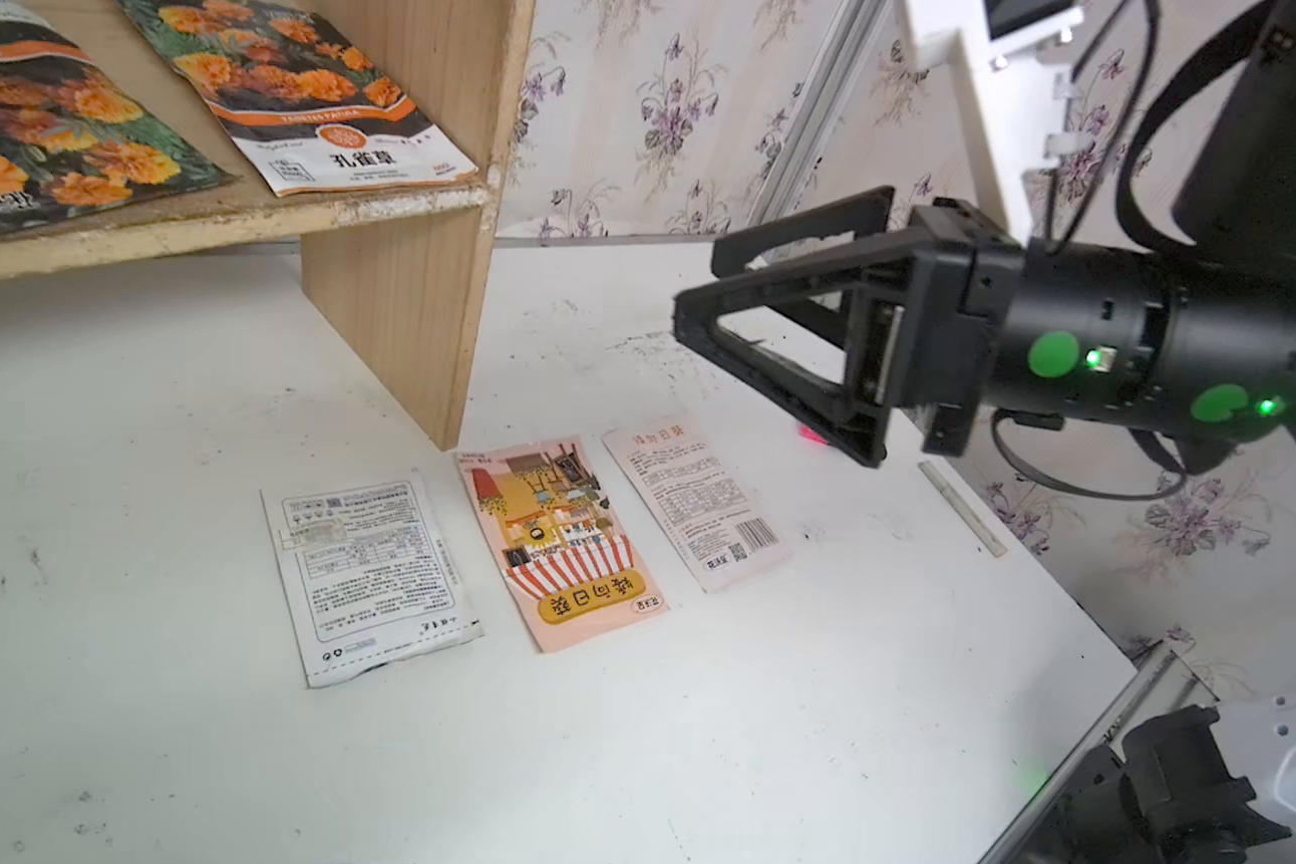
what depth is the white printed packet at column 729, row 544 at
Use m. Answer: 0.60
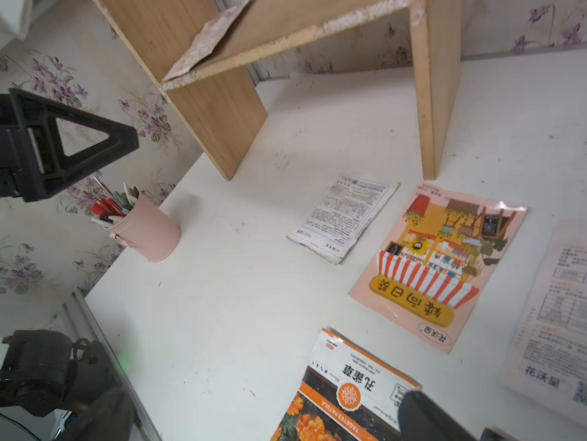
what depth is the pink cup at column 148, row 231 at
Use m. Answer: 0.53
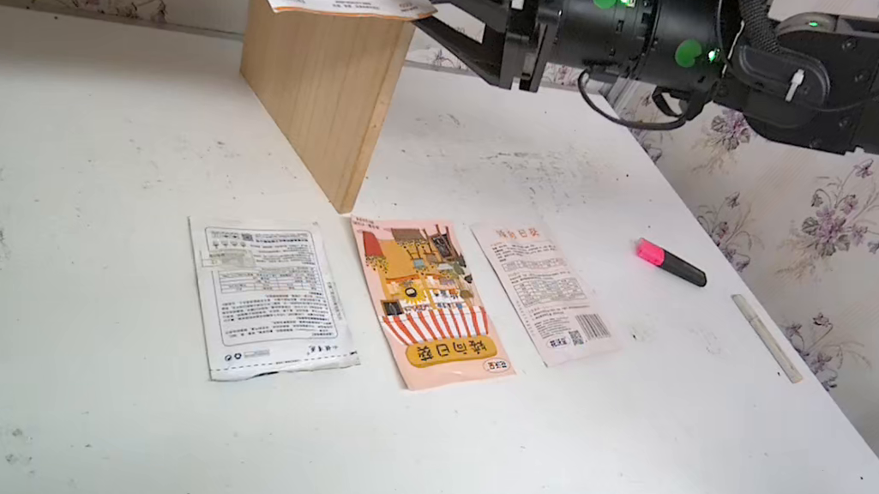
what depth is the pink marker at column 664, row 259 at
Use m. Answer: 0.73
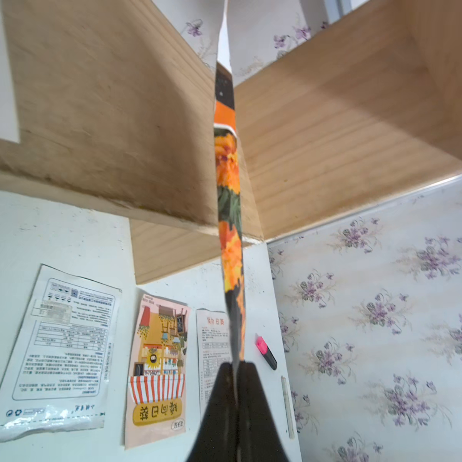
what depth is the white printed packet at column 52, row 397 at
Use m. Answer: 0.26
